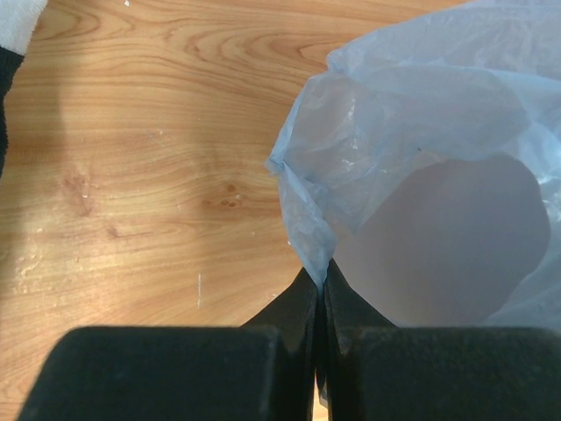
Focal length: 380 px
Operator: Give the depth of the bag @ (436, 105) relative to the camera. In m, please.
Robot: 0.218m.
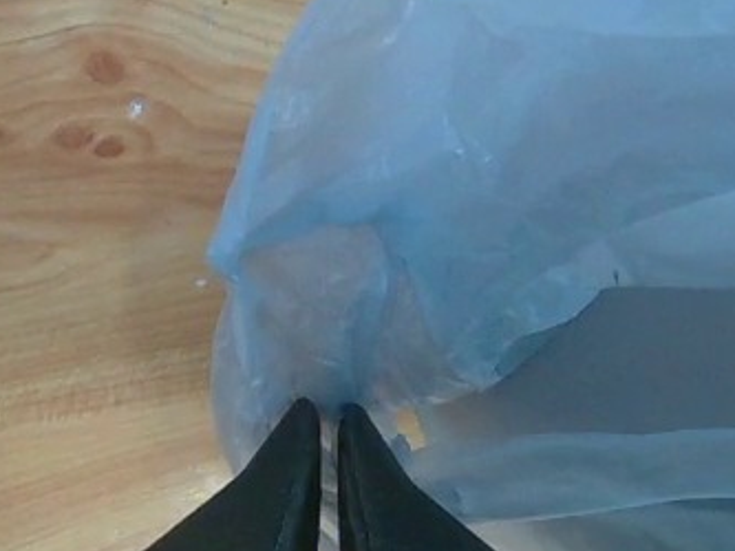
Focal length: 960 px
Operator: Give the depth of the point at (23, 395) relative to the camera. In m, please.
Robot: 0.138m.
